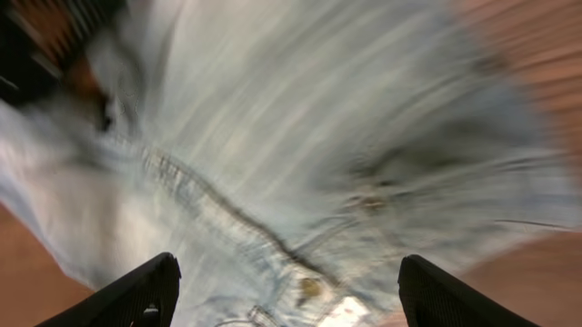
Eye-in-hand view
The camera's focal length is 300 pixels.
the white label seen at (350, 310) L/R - right
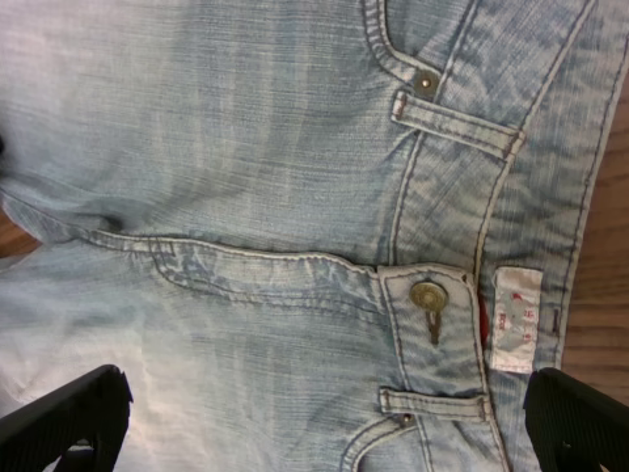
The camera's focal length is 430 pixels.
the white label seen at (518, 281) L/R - right
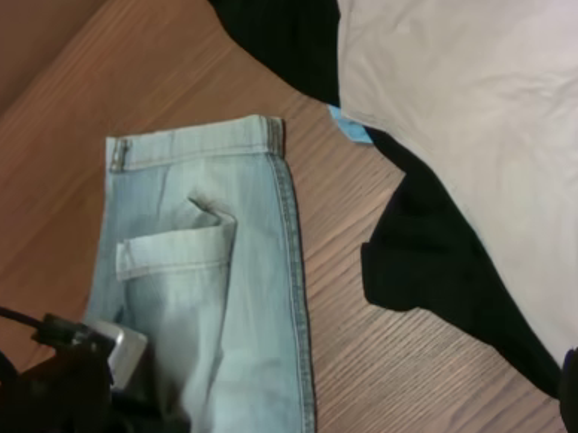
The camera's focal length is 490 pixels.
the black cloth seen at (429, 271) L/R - right
